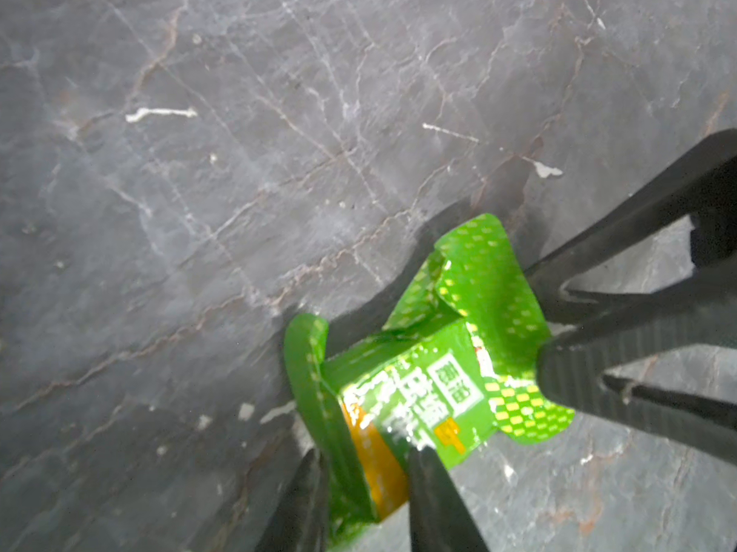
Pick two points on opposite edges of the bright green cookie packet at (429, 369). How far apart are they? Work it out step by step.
True span: about 7.3 cm
Edges: (309, 432), (541, 312)
Span in the image = sqrt((541 - 309)^2 + (432 - 312)^2) = 261 px
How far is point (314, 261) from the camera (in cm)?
11.2
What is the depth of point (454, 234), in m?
0.12
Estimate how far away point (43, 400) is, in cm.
8.2
